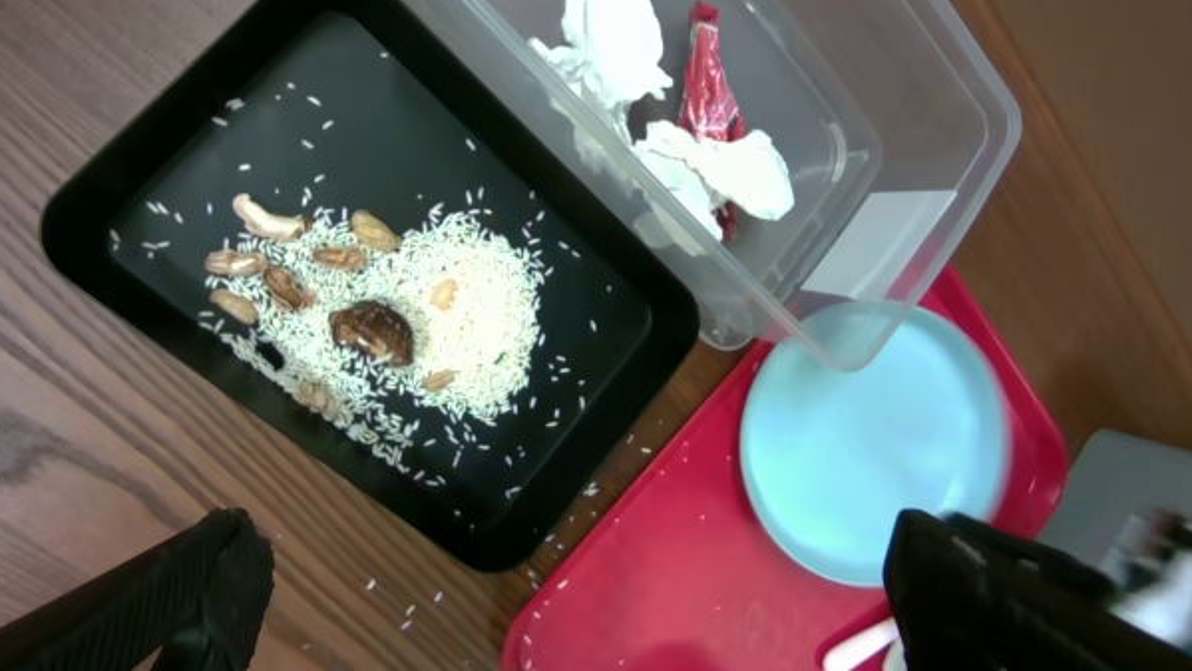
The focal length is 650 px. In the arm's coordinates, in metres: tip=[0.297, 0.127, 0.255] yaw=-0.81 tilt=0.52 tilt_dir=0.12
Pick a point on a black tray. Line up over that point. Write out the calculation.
Black tray: pixel (327, 36)
Spot straight below the gripper: (414, 356)
Offset right in the image: about -0.043 m
Offset up in the image: about 0.161 m
Image right, in the arm's axes = (cos(yaw), sin(yaw)) = (cos(-0.81), sin(-0.81)) = (0.689, -0.724)
Image up, in the arm's axes = (-sin(yaw), cos(yaw)) = (0.724, 0.689)
Move = offset right * image right + offset up * image up = -0.043 * (0.689, -0.724) + 0.161 * (0.724, 0.689) = (0.087, 0.142) m
Goal = tip + move = (0.297, 0.127) + (0.087, 0.142) = (0.384, 0.269) m
Length of the move = sqrt(0.087^2 + 0.142^2) = 0.167 m
Lined up already (within 0.02 m)? 0.167 >= 0.02, so no
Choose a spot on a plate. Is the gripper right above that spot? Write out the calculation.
Plate: pixel (876, 441)
Spot straight below the gripper: (414, 356)
Offset right in the image: about 0.320 m
Offset up in the image: about -0.069 m
Image right, in the arm's axes = (cos(yaw), sin(yaw)) = (cos(-0.81), sin(-0.81)) = (0.689, -0.724)
Image up, in the arm's axes = (-sin(yaw), cos(yaw)) = (0.724, 0.689)
Move = offset right * image right + offset up * image up = 0.320 * (0.689, -0.724) + (-0.069) * (0.724, 0.689) = (0.171, -0.279) m
Goal = tip + move = (0.297, 0.127) + (0.171, -0.279) = (0.468, -0.152) m
Length of the move = sqrt(0.171^2 + (-0.279)^2) = 0.327 m
Lined up (within 0.02 m)? 0.327 >= 0.02, so no
